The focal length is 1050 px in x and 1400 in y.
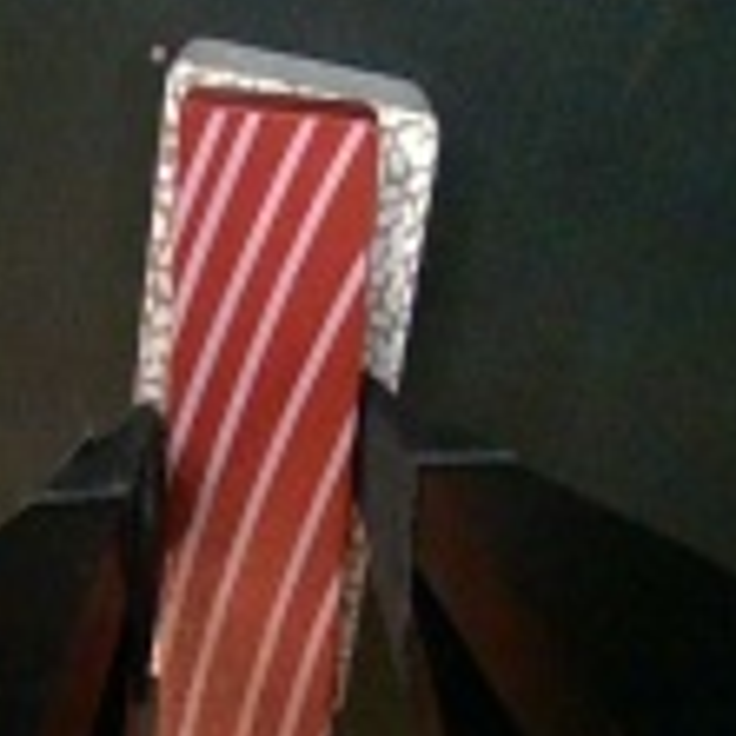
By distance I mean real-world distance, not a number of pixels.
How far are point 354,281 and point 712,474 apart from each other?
69mm

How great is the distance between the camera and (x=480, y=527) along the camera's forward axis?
105mm

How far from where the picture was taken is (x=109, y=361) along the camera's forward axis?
17.2 cm

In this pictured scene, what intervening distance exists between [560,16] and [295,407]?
6.0cm

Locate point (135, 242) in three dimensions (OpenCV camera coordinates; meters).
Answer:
(-0.038, -0.016, 0.168)

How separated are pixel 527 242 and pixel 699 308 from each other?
0.027 m

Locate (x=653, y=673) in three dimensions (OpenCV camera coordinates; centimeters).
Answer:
(2.1, 1.7, 8.3)

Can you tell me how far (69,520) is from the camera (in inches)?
4.16

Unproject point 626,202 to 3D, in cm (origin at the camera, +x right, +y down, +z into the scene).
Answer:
(3.9, -1.9, 16.5)

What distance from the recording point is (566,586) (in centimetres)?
9.4

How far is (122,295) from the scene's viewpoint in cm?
17.0

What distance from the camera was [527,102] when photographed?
0.529ft

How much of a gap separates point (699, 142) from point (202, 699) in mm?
96

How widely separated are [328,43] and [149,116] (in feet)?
0.097

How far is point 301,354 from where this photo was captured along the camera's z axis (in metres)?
0.141

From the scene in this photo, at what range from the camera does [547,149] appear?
163mm

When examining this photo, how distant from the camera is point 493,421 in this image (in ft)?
0.568
